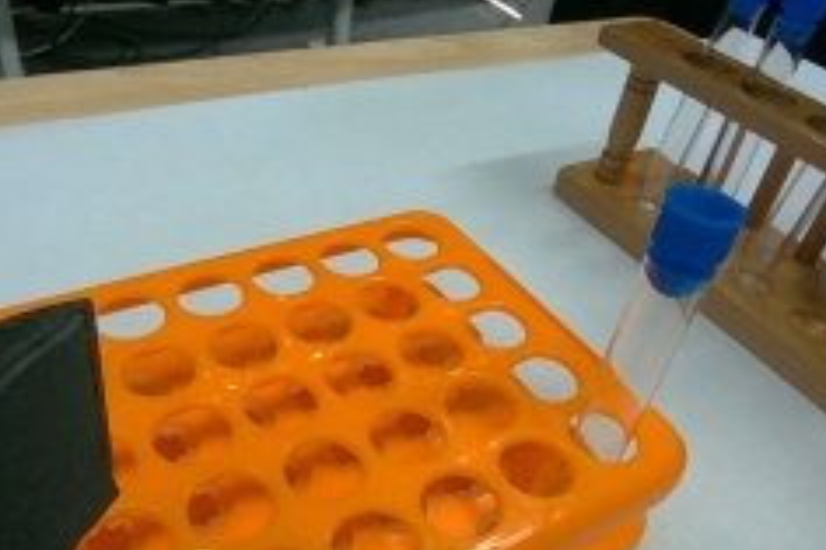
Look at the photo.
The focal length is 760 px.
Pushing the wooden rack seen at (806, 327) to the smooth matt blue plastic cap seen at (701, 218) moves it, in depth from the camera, closer
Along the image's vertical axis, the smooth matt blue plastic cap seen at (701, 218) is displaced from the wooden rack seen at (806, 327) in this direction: up.
